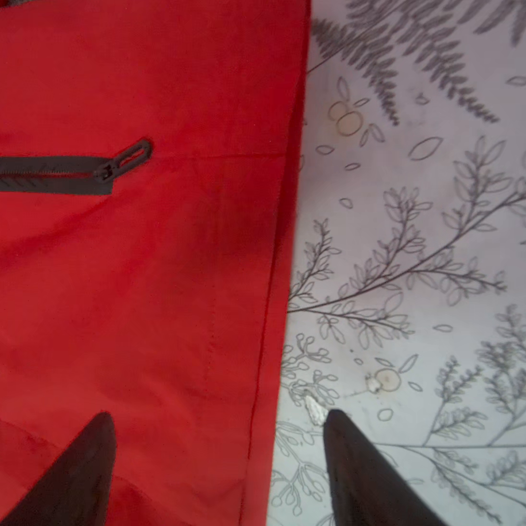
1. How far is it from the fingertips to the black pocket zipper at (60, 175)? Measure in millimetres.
The black pocket zipper at (60, 175) is 129 millimetres away.
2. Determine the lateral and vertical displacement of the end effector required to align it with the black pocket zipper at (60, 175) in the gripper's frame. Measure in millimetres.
The in-plane displacement from the gripper axis to the black pocket zipper at (60, 175) amounts to 77 millimetres left and 48 millimetres up.
